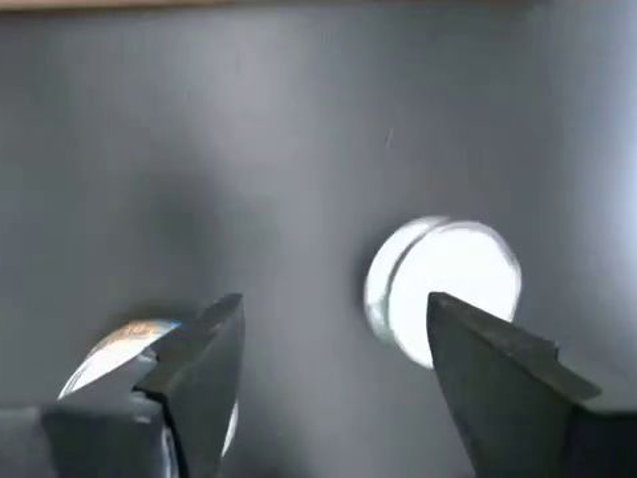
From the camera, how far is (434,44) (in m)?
0.271

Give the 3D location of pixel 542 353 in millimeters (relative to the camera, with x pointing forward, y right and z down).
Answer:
(70, 36, 19)

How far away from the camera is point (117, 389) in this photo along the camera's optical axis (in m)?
0.059

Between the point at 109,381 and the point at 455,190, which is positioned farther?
the point at 455,190

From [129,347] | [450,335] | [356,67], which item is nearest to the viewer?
[450,335]

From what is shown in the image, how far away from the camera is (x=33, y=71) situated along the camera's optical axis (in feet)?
0.703

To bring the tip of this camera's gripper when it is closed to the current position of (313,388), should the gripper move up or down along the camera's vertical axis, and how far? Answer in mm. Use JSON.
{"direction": "down", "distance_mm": 77}

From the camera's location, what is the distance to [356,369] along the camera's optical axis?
0.279 metres

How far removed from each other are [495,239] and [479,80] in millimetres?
106

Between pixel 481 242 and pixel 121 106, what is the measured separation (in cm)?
21.9

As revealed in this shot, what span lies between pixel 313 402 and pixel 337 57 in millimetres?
215

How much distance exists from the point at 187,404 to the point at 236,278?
192 millimetres

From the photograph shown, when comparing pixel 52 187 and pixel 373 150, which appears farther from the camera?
pixel 373 150

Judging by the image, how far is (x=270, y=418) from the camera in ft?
0.873

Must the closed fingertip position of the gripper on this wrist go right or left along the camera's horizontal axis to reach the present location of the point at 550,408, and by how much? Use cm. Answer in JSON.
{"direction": "right", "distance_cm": 2.9}

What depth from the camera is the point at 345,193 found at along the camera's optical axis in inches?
10.42

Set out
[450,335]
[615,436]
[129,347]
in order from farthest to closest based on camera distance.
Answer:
[129,347], [450,335], [615,436]

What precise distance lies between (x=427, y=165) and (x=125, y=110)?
7.25 inches

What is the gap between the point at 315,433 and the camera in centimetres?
27.5

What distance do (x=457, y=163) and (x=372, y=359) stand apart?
0.457 feet

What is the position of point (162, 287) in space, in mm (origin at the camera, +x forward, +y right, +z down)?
(242, -90, 28)

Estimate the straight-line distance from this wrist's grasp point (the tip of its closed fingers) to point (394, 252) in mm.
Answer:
155

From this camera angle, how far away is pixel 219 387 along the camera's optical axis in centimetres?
7.8

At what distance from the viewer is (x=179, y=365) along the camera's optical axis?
0.215ft

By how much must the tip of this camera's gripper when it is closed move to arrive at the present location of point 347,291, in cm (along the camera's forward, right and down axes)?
(16.2, 1.2, 1.4)

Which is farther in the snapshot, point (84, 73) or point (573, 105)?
point (573, 105)

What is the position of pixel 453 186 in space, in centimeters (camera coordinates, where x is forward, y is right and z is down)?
(28.3, 8.8, -3.4)
